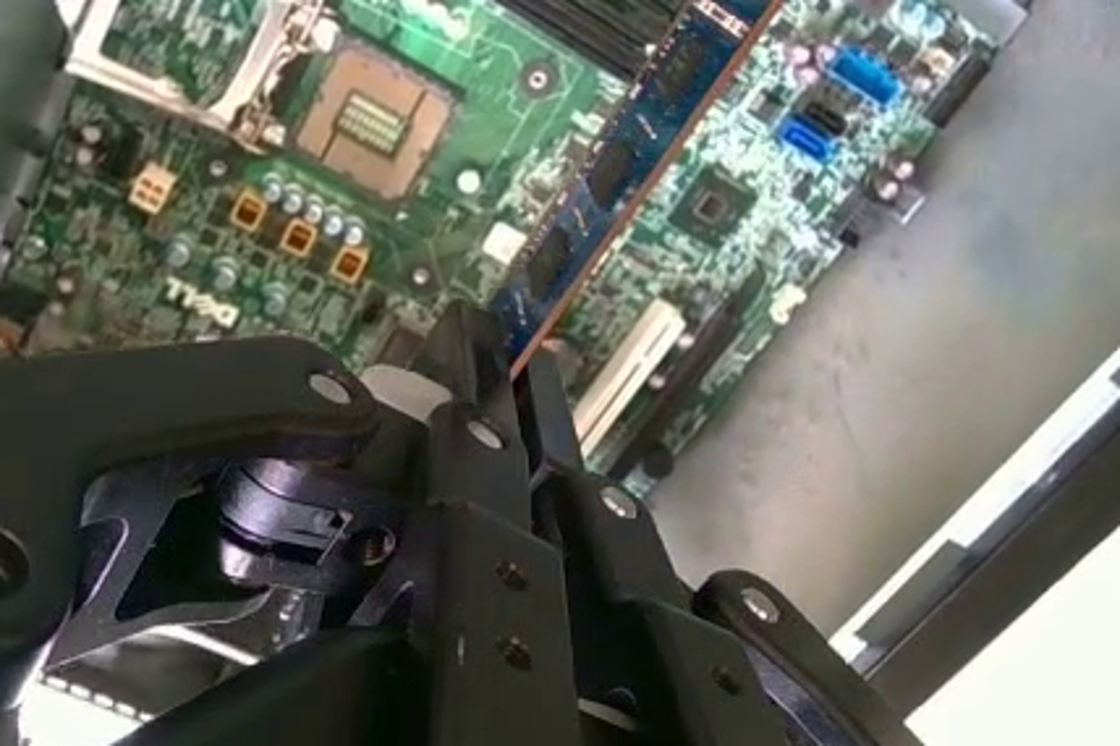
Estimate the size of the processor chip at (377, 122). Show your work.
Actual span ≈ 4.0 cm
Edges: (319, 90), (431, 153)
Span in pixels = √((431 - 319)² + (153 - 90)²) = 129 px
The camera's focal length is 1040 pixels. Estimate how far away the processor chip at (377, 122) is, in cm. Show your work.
Depth = focal length · actual span / span in pixels = 1040 · 4.0 / 129 = 32.2 cm
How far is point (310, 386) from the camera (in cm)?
11.3
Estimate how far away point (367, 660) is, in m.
0.084
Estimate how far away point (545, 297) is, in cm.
15.4
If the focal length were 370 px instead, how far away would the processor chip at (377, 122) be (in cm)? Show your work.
Depth = focal length · actual span / span in pixels = 370 · 4.0 / 129 = 11.5 cm
